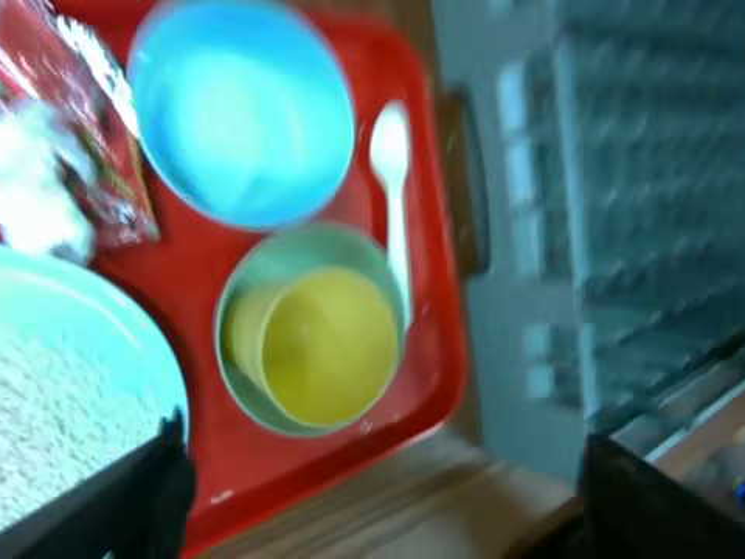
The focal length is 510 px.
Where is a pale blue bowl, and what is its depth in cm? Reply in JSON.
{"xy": [238, 83], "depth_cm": 29.7}
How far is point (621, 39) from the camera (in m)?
0.477
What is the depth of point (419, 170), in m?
0.377
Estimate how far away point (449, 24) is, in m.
0.381
